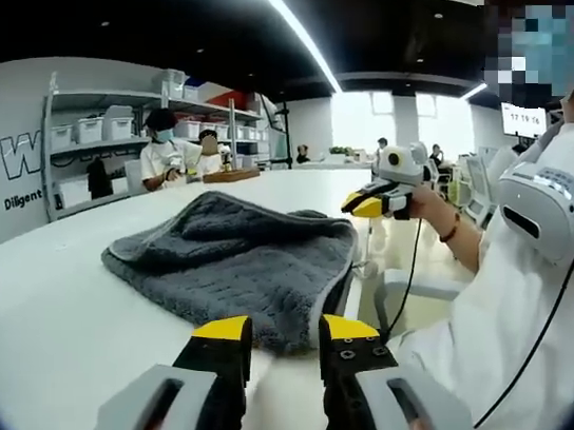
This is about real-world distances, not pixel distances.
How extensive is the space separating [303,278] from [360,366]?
0.122 meters

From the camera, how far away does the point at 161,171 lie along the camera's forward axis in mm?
1463

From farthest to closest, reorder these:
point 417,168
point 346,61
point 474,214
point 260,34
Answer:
point 346,61, point 260,34, point 474,214, point 417,168

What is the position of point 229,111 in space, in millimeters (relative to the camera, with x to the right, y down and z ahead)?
(-986, -1803, 3489)

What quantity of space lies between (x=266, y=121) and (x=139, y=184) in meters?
3.932

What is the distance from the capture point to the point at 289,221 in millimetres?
286

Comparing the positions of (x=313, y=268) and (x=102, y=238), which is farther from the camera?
(x=102, y=238)

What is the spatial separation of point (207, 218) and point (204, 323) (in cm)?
16.5

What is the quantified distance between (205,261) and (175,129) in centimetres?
322.0

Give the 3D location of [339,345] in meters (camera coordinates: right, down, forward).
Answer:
(0.022, 0.054, 0.081)

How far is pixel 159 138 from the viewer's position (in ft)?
4.711

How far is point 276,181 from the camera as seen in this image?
112.0cm

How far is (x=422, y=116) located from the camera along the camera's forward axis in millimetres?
4673

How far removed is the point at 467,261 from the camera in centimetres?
33.8

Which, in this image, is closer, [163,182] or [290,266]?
[290,266]

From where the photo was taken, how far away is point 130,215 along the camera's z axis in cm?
58.4

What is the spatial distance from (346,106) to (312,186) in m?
5.422

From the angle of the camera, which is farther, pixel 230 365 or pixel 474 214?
pixel 474 214

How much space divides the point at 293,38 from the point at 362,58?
1693mm

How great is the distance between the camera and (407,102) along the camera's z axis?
474.2 centimetres

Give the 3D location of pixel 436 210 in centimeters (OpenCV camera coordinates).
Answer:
(29.0, -1.1, 36.5)

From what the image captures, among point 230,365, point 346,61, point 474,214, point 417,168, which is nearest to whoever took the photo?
point 230,365

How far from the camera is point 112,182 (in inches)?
75.56
